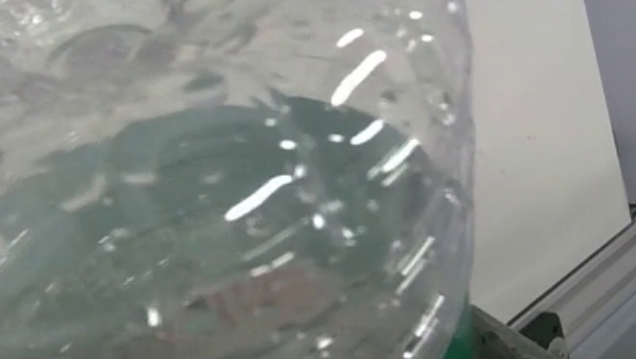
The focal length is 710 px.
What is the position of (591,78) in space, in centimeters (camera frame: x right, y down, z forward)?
(24.8, -9.0, 65.5)

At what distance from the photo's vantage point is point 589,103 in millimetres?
654

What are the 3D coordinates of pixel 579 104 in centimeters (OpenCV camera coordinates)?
(23.4, -6.6, 64.5)

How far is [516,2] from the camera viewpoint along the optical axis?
0.59 meters

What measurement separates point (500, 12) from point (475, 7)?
3.0 centimetres

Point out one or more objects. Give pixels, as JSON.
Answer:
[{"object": "clear green-label bottle", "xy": [140, 211]}]

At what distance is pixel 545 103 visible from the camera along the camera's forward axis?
0.61m

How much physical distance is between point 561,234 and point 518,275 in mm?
70

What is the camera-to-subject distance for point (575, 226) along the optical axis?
0.64 metres

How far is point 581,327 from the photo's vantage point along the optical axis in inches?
24.96

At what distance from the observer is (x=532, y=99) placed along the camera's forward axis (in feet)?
1.97

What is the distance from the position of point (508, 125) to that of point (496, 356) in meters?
0.50

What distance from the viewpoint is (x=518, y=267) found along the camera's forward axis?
0.58 metres

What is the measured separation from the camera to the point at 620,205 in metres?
0.68
